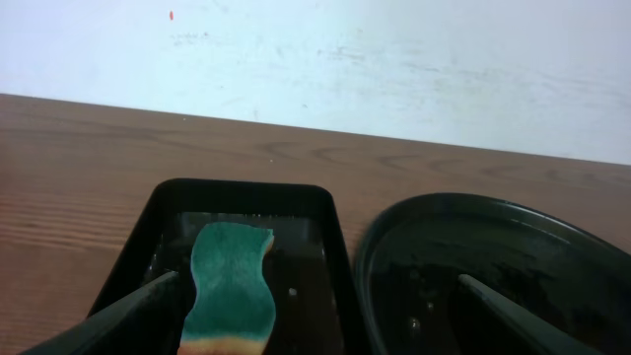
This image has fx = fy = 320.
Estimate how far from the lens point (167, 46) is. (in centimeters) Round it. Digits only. 52
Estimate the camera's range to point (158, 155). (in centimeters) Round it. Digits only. 46
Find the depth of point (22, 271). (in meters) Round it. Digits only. 0.27
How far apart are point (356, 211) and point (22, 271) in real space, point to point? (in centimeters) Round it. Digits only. 33
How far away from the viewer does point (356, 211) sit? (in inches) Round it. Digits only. 16
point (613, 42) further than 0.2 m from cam Yep
